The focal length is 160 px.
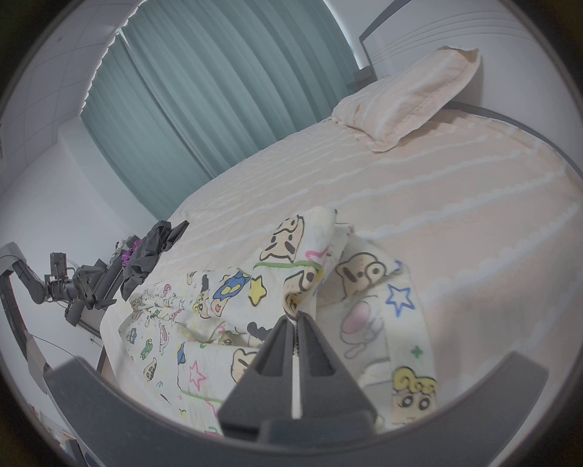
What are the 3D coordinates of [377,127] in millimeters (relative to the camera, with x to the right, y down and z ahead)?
(201, -248, 297)

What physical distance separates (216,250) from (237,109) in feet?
4.782

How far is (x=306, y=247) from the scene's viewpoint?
0.098m

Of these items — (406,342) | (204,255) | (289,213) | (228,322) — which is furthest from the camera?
(204,255)

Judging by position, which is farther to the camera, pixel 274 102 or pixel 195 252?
pixel 274 102

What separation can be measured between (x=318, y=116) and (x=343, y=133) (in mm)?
1012

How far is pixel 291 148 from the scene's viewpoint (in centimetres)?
65.0

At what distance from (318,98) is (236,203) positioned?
1.297 m

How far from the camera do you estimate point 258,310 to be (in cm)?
10.8

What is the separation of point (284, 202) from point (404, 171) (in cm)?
22.3

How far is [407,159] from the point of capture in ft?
0.733

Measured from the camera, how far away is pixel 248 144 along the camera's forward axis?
137.2cm

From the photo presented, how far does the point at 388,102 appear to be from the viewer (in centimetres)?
26.3

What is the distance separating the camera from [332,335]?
108mm

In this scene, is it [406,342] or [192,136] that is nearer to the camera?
[406,342]

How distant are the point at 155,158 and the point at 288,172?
6.947ft

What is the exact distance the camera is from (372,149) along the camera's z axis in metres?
0.296

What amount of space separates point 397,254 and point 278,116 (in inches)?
59.17

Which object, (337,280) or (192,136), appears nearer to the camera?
(337,280)

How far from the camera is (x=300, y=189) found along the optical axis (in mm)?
316

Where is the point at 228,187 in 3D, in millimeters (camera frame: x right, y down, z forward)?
(-298, -216, 696)

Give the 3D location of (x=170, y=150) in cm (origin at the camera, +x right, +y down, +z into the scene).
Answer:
(-140.4, -95.6, 140.0)

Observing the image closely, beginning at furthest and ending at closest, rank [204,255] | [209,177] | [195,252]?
1. [209,177]
2. [195,252]
3. [204,255]
